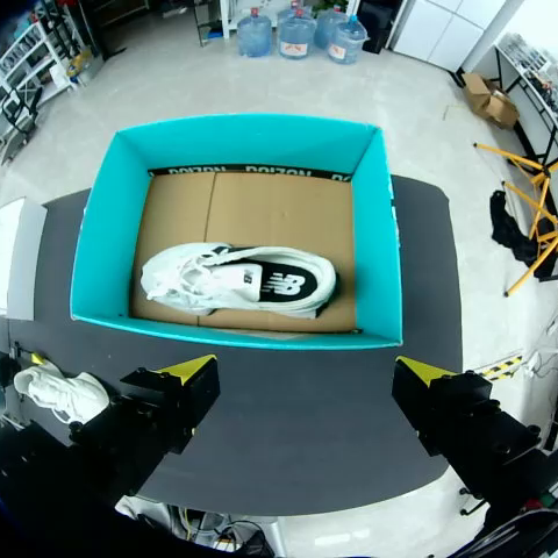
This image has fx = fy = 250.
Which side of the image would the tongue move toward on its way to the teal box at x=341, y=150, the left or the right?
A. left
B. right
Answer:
B.
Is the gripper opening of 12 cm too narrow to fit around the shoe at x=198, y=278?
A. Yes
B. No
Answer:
B.
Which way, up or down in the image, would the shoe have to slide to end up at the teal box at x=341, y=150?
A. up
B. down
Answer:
A.
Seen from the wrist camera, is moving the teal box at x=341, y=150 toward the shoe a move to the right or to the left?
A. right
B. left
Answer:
B.
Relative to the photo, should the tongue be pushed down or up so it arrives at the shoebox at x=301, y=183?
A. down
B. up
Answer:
B.
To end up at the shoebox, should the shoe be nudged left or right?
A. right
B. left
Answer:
A.
